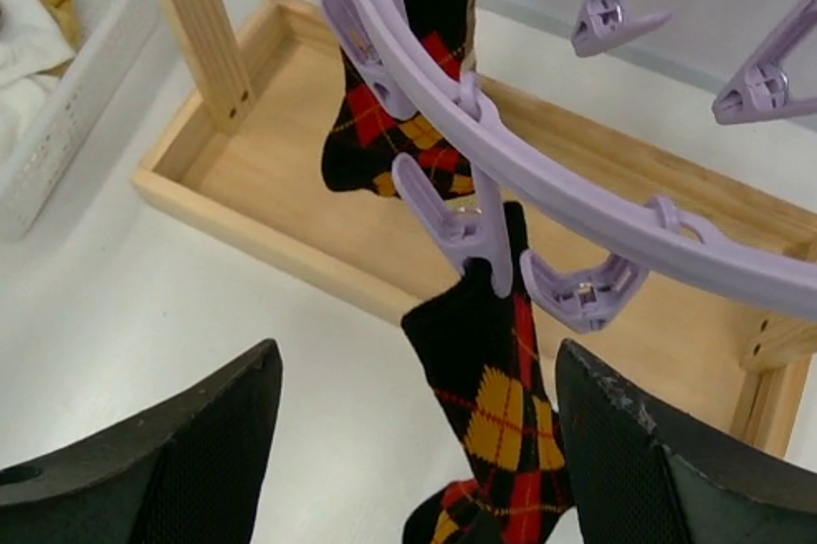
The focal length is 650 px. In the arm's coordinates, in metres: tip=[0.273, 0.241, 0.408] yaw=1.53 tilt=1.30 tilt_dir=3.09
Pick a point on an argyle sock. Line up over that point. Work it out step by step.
Argyle sock: at (501, 404)
Spot straight below the gripper: (404, 497)
Gap right in the picture: about 0.035 m
Gap up in the picture: about 0.008 m
Picture right, in the arm's axes = (cos(yaw), sin(yaw)) = (cos(1.53), sin(1.53)) = (0.041, 0.999)
Picture up, in the arm's axes = (-sin(yaw), cos(yaw)) = (-0.999, 0.041)
Move = gap right * picture right + gap up * picture up = 0.035 * (0.041, 0.999) + 0.008 * (-0.999, 0.041) = (-0.007, 0.035) m
New position = tip + move = (0.273, 0.241) + (-0.007, 0.035) = (0.266, 0.276) m
Distance to move = sqrt((-0.007)^2 + 0.035^2) = 0.036 m
Lined up before moving (within 0.02 m)? 0.036 >= 0.02, so no
